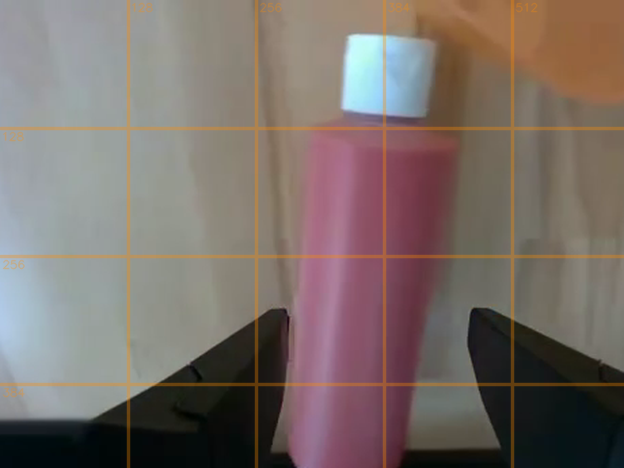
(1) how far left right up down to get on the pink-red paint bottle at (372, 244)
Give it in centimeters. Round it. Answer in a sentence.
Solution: The move is 0 cm to the left and 1 cm up.
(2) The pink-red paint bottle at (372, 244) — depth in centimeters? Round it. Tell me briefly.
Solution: Around 14 cm.
